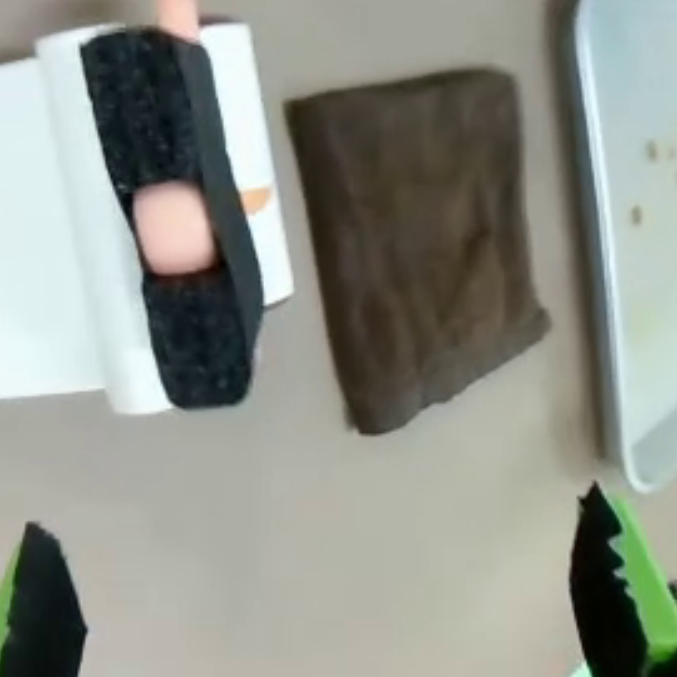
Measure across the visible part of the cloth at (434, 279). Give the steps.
True span ≈ 16.2 cm
Edge pixels: (398, 85), (456, 393)
Span in the image = √((456 − 398)² + (393 − 85)²) = 313 px
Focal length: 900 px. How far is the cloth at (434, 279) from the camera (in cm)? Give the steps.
Depth = focal length × true span / span in the image = 900 × 16.2 / 313 = 46.6 cm
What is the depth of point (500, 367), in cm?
51.6
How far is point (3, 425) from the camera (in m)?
0.318
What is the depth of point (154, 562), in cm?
36.5
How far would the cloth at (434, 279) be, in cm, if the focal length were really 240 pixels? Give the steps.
Depth = focal length × true span / span in the image = 240 × 16.2 / 313 = 12.4 cm
